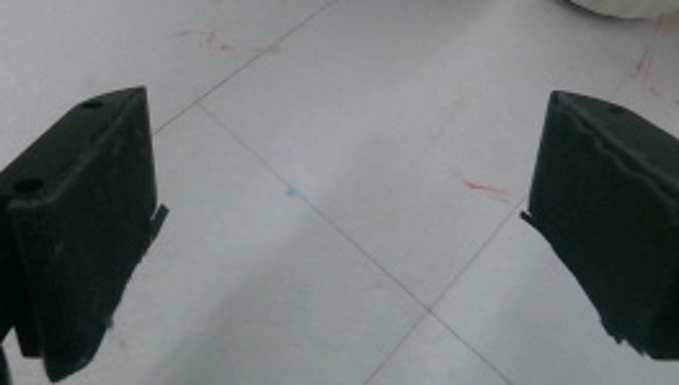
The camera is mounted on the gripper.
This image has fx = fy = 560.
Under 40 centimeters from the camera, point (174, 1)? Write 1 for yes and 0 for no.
1

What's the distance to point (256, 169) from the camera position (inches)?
Around 6.4 inches.

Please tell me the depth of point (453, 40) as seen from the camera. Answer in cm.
Around 19.5 centimeters.

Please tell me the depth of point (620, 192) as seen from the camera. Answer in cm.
Around 8.7 centimeters.

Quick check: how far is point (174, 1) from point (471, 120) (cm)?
Around 10.9 centimeters.

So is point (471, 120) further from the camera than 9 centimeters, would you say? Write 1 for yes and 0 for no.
1

